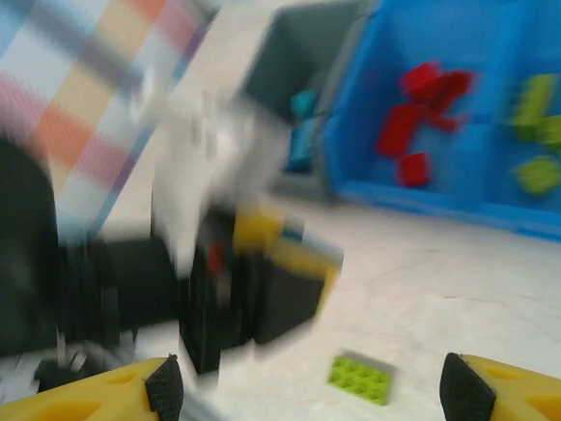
**Question:** Which of the two gets the smaller horizontal pixel coordinate, the lime green brick near (539,176) or the green lego near (370,383)?
**Answer:** the green lego

**Question:** If my eyes are on the green lego near (370,383) and I'm where the camera is, should I glance right or left to spot the lime green brick near (539,176)?
**Answer:** right

**Question:** If this picture were rotated 90 degrees clockwise, which of the lime green brick near (539,176) or the green lego near (370,383) would be further left?
**Answer:** the green lego

